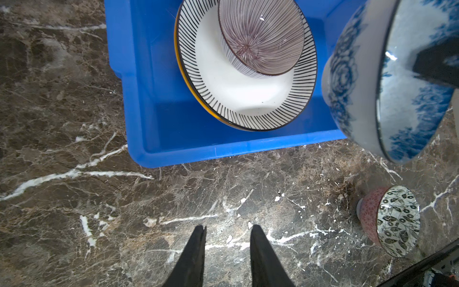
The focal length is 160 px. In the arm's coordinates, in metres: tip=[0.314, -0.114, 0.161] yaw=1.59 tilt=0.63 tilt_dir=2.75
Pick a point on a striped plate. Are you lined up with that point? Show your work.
Striped plate: pixel (252, 104)
Spot straight below the gripper: (197, 190)
Error right in the image ≈ 0.074 m
Error up in the image ≈ 0.120 m
Image right, in the arm's axes = (cos(yaw), sin(yaw)) = (cos(1.59), sin(1.59)) = (-0.019, 1.000)
Image up, in the arm's axes = (-sin(yaw), cos(yaw)) = (-1.000, -0.019)
Move = error right * image right + error up * image up = 0.074 * (-0.019, 1.000) + 0.120 * (-1.000, -0.019) = (-0.121, 0.072) m
Target = tip + move = (0.314, -0.114) + (-0.121, 0.072) = (0.193, -0.042) m
Distance to move = sqrt((-0.121)^2 + 0.072^2) = 0.141 m
Lined up (within 0.02 m)? 0.141 >= 0.02, so no
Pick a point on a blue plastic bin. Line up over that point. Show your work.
Blue plastic bin: pixel (176, 134)
Spot straight below the gripper: (197, 190)
Error right in the image ≈ -0.033 m
Error up in the image ≈ 0.078 m
Image right, in the arm's axes = (cos(yaw), sin(yaw)) = (cos(1.59), sin(1.59)) = (-0.019, 1.000)
Image up, in the arm's axes = (-sin(yaw), cos(yaw)) = (-1.000, -0.019)
Move = error right * image right + error up * image up = -0.033 * (-0.019, 1.000) + 0.078 * (-1.000, -0.019) = (-0.077, -0.034) m
Target = tip + move = (0.314, -0.114) + (-0.077, -0.034) = (0.237, -0.148) m
Distance to move = sqrt((-0.077)^2 + (-0.034)^2) = 0.084 m
Lined up already (within 0.02 m)? 0.084 >= 0.02, so no
